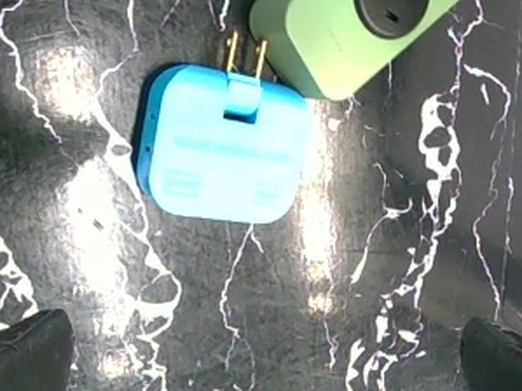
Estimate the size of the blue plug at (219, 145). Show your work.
True size ~ 6.8 cm
Opposite edges: (135, 131), (302, 159)
Apparent size = sqrt((302 - 135)**2 + (159 - 131)**2) = 169 px
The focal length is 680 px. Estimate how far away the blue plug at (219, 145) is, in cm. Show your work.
Distance from the camera = focal length * true size / apparent size = 680 * 6.8 / 169 = 27.4 cm
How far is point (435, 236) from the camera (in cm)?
35.3
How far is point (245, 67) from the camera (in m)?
0.274
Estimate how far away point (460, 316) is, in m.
0.378
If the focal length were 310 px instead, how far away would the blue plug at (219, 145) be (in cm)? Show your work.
Distance from the camera = focal length * true size / apparent size = 310 * 6.8 / 169 = 12.5 cm
